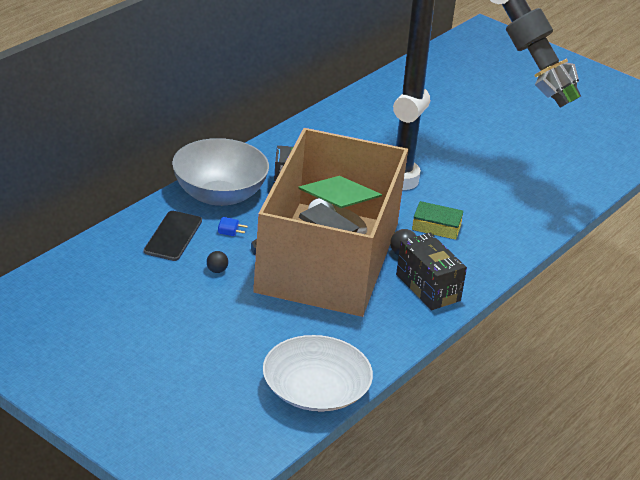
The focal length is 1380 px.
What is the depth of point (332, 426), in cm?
217.8
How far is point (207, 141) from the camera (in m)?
2.711
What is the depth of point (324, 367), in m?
2.284
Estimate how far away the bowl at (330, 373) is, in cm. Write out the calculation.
Real size ≈ 17.7 cm
Edges: (263, 373), (372, 373)
Size in pixels = 372 - 263 = 109 px
Depth = focal length × real size / size in pixels = 1380 × 17.7 / 109 = 224.1 cm
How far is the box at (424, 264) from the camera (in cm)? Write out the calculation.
Real size ≈ 15.0 cm
Edges: (401, 241), (460, 300)
Size in pixels = √((460 - 401)² + (300 - 241)²) = 83 px
Depth = focal length × real size / size in pixels = 1380 × 15.0 / 83 = 249.4 cm
